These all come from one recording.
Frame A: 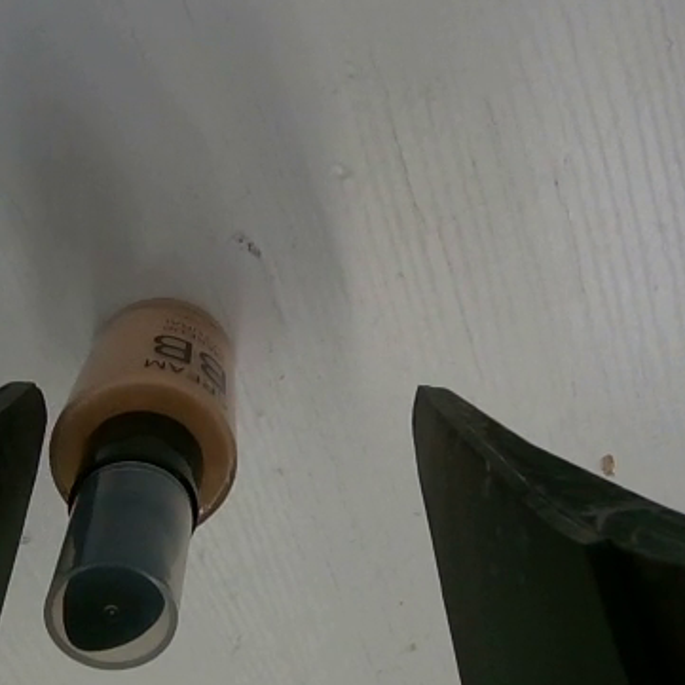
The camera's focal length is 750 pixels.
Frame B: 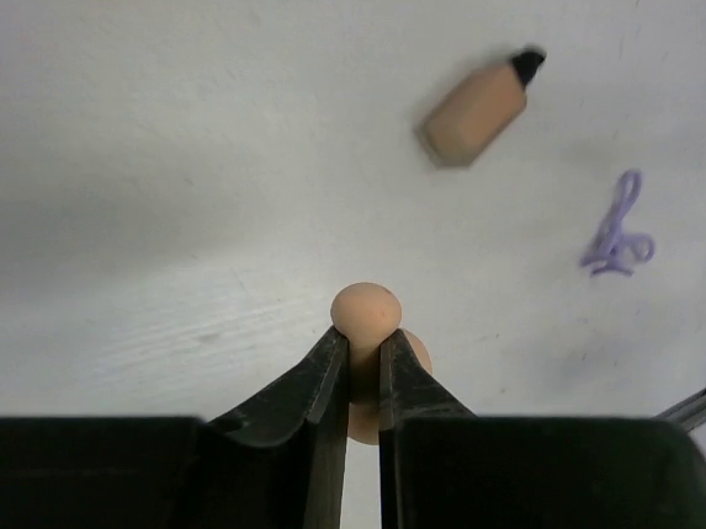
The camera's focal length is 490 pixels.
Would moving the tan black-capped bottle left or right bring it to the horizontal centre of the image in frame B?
left
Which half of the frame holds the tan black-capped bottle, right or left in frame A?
left
